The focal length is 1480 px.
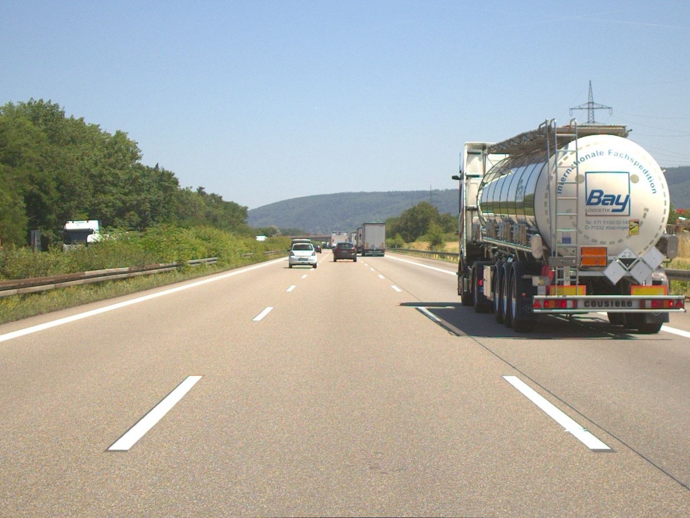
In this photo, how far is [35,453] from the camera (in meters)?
10.7

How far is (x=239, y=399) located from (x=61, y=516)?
6.12 metres

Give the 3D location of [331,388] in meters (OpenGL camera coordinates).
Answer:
(-0.14, -1.34, -15.44)

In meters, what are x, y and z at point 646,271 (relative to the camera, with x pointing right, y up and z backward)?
(4.50, -0.18, -22.06)

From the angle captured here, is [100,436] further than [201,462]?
Yes

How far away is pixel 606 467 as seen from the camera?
395 inches

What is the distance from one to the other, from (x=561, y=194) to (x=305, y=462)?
13.0m

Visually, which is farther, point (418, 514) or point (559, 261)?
point (559, 261)

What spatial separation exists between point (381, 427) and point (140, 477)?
3061 mm

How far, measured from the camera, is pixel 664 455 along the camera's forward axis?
10.5 m

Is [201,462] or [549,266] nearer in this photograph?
[201,462]

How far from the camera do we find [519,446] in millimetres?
11117

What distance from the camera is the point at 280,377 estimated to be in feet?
54.9

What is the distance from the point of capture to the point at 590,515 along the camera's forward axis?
27.1 ft

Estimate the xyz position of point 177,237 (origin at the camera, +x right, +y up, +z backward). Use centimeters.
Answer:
(-663, 86, -5831)

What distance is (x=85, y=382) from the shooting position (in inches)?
629

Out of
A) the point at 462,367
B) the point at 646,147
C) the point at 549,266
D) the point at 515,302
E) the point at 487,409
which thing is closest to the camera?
the point at 487,409

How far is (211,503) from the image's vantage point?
28.5ft

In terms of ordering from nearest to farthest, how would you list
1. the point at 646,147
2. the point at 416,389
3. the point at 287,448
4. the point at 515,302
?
the point at 287,448 → the point at 416,389 → the point at 646,147 → the point at 515,302

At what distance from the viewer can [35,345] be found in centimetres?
2131

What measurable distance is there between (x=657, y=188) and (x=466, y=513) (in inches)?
573

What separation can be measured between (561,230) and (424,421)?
1052 centimetres

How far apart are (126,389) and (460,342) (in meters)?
8.16
